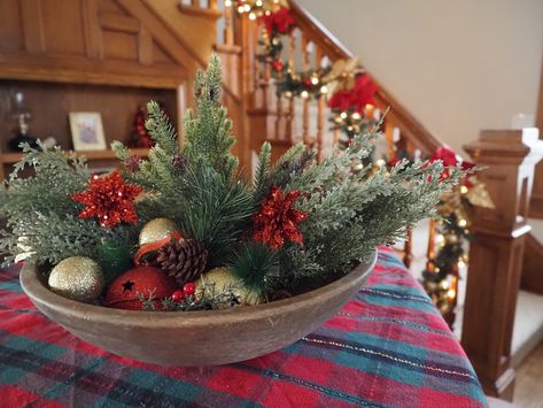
true width of the pine cone at pixel 183,260: 56 millimetres.
camera depth of the sparkly gold bauble at pixel 226,284: 589 millimetres.
the sparkly gold bauble at pixel 226,284 max extent: 70 millimetres.
